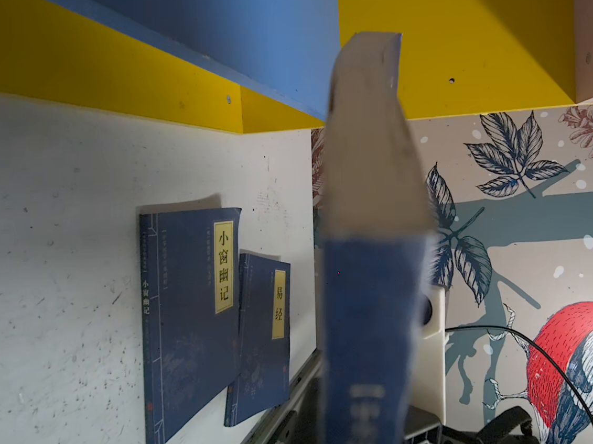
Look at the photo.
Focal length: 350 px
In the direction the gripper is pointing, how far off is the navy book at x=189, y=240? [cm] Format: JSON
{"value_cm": 22.7}

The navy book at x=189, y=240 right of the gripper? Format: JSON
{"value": false}

